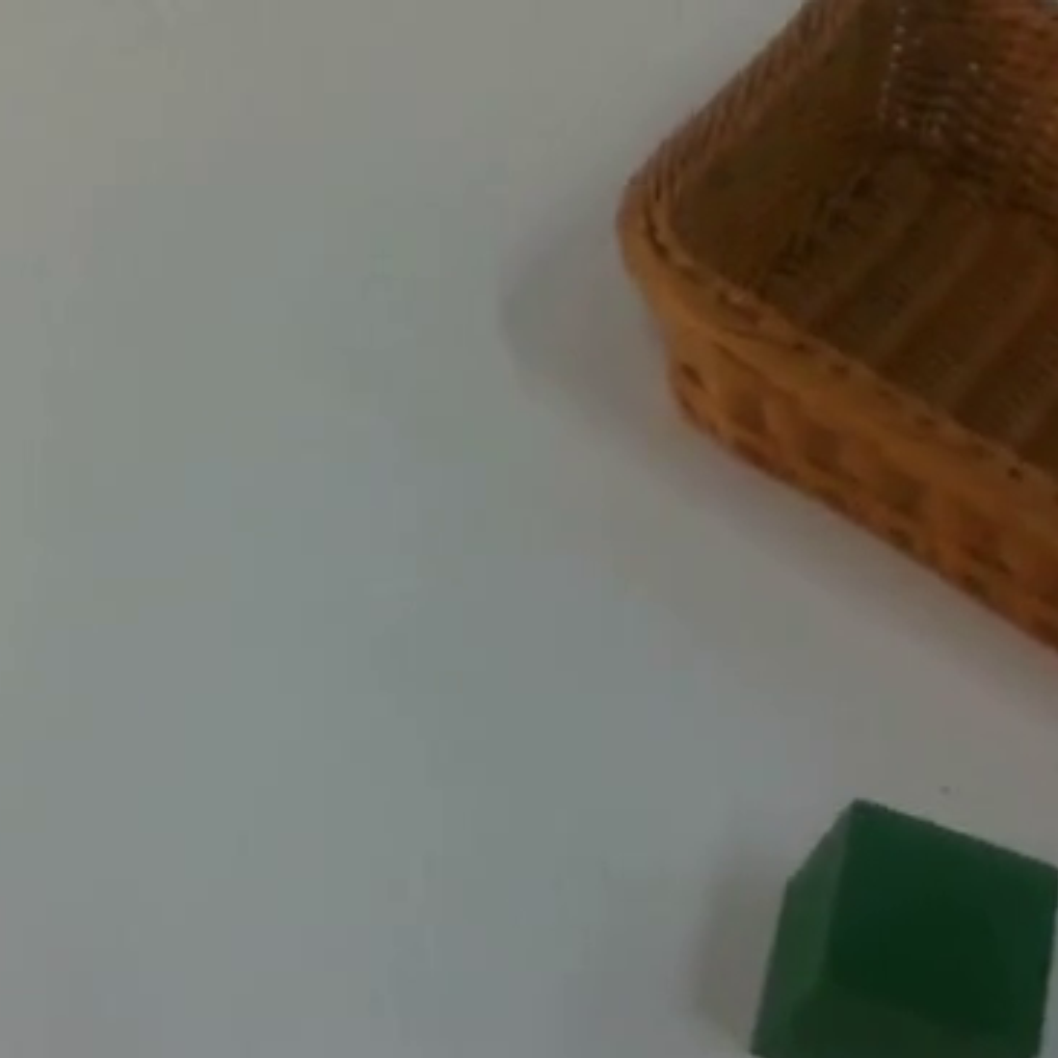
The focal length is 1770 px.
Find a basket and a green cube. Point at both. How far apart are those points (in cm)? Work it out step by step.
Basket: pixel (917, 247), depth ~ 57.2 cm
Green cube: pixel (903, 998), depth ~ 38.7 cm
Gap in the image plane ~ 22.3 cm
Depth gap = 57.2 - 38.7 = 18.5 cm
Distance = sqrt(gap in the image plane**2 + depth gap**2) = sqrt(22.3**2 + 18.5**2) = 29.0 cm
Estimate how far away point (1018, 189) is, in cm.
57.8
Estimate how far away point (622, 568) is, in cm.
50.6
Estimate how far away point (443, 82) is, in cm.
60.9
